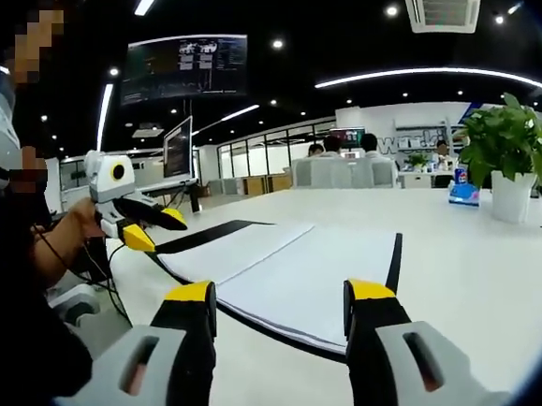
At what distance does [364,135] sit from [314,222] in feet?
6.543

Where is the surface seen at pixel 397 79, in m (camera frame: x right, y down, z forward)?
(2.798, -2.770, 3.067)

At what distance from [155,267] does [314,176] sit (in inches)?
49.08

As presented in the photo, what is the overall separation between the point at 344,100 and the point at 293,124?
5.117 ft

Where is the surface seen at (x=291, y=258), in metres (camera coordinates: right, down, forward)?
(0.033, 0.090, 0.308)

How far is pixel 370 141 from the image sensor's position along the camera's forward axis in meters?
1.982

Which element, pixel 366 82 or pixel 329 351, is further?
pixel 366 82

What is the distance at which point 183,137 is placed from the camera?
0.714m

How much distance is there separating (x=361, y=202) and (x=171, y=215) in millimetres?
674

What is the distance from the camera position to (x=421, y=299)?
148 millimetres

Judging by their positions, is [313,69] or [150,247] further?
[313,69]

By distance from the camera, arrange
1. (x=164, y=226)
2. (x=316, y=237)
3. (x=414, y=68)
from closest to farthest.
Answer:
(x=164, y=226) → (x=316, y=237) → (x=414, y=68)

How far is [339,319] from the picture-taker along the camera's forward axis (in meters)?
0.156

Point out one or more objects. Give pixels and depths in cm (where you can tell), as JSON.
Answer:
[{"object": "bound document", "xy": [287, 271], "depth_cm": 26.7}, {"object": "white bench", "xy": [484, 257]}, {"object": "small blue box", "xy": [462, 194]}, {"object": "potted plant", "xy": [510, 159]}]

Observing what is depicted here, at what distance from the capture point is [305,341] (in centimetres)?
13.7

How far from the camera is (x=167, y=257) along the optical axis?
13.19 inches

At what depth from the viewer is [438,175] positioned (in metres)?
2.178

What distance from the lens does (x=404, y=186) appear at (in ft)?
7.323
